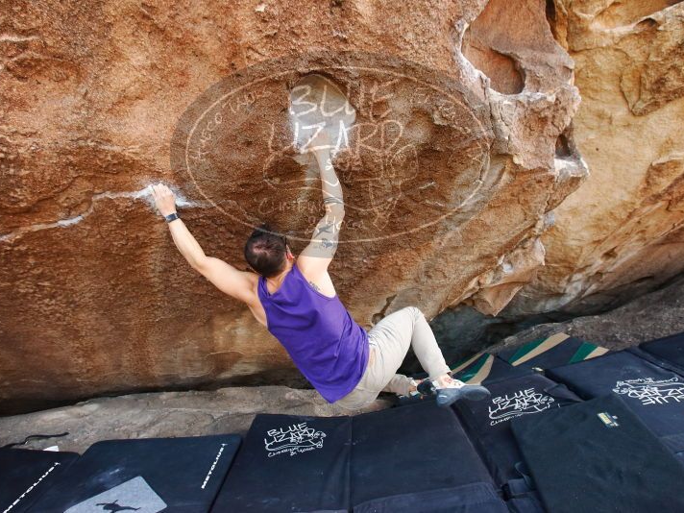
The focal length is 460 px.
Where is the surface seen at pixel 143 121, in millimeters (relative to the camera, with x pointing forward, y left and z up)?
(1610, 694, 472)

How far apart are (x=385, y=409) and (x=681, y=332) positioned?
1.76 m

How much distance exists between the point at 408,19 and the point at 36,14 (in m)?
1.16

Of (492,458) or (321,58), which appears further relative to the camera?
(492,458)

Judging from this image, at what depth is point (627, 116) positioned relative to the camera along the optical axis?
2.54 m

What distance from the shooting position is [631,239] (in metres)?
3.26

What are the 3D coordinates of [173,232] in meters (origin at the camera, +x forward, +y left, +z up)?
(1.78, 0.65, 0.09)

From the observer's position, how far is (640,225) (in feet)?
10.2

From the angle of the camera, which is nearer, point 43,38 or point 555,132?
point 43,38

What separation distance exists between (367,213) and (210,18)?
3.23ft

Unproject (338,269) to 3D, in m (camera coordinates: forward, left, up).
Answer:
(2.31, 0.02, -0.07)

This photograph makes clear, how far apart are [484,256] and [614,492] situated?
1246mm

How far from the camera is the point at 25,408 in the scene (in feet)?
8.41

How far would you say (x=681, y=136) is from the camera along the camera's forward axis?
2577 mm

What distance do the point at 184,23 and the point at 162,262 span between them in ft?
3.28

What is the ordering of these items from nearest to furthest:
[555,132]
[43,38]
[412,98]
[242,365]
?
[43,38], [412,98], [555,132], [242,365]

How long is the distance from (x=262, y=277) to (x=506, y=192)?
1192mm

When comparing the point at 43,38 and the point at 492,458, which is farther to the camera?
the point at 492,458

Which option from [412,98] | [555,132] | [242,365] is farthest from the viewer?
[242,365]

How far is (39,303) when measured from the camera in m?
2.04

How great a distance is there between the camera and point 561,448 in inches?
69.9

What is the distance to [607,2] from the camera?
87.5 inches

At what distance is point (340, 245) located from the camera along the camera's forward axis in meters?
2.20
